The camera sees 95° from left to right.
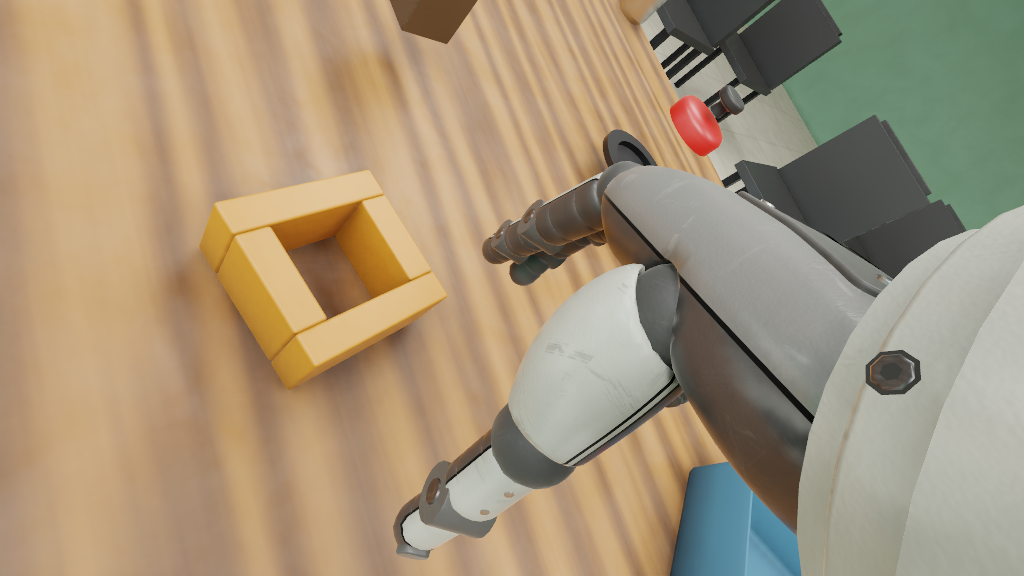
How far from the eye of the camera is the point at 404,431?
30.9cm

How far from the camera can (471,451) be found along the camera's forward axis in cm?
10.2

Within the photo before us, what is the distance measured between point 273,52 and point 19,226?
21.2 cm

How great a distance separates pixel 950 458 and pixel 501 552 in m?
0.332

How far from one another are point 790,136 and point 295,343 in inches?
247.25

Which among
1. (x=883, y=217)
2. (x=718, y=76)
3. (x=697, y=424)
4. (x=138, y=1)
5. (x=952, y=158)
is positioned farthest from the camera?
(x=952, y=158)

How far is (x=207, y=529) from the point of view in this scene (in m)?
0.227

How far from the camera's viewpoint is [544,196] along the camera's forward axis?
0.517 meters

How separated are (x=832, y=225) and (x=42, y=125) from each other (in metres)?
2.591

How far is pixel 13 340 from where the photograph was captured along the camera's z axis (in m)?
0.212

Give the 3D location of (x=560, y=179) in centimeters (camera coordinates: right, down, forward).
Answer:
(5.6, -12.6, 55.1)

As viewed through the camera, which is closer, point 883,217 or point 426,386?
point 426,386

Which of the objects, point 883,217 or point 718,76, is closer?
point 883,217

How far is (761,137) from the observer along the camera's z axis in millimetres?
4445

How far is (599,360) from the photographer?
0.077 metres

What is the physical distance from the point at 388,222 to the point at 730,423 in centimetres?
27.5

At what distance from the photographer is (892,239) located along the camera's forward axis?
2.772m

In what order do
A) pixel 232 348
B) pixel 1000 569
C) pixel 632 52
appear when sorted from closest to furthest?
1. pixel 1000 569
2. pixel 232 348
3. pixel 632 52

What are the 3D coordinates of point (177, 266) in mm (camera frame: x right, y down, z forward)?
(-187, -12, 265)

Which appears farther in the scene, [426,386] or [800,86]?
[800,86]

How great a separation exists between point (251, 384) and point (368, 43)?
0.330 metres

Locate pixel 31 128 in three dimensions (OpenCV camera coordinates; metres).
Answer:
(-0.252, -0.084, 0.248)

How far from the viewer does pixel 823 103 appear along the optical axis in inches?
240.33
